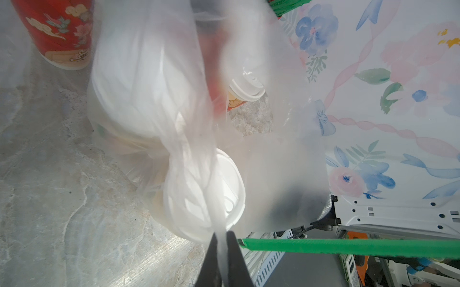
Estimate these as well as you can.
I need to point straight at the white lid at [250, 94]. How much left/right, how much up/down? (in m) 0.033 meters right, then 0.046 meters up
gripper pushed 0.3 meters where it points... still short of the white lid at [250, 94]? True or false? false
